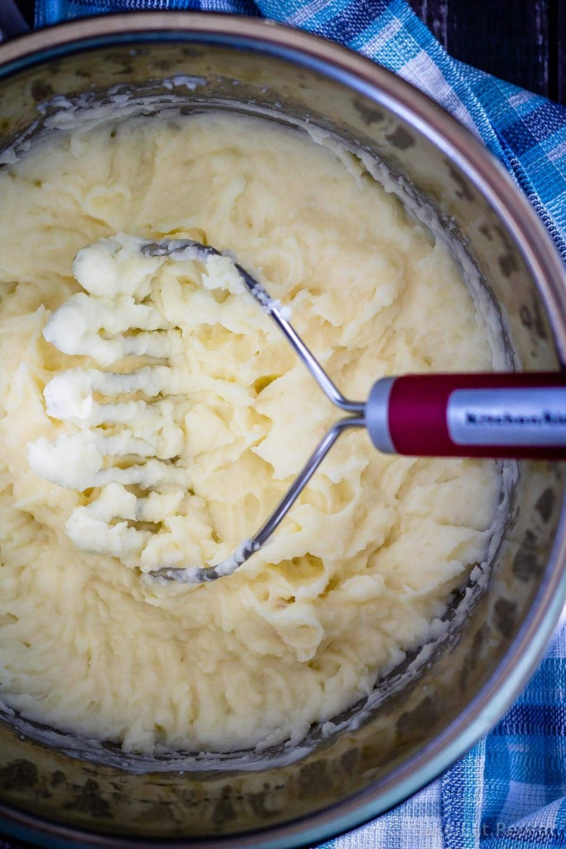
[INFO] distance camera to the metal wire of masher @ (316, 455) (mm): 323
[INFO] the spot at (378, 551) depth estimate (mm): 371
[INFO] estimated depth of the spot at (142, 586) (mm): 375
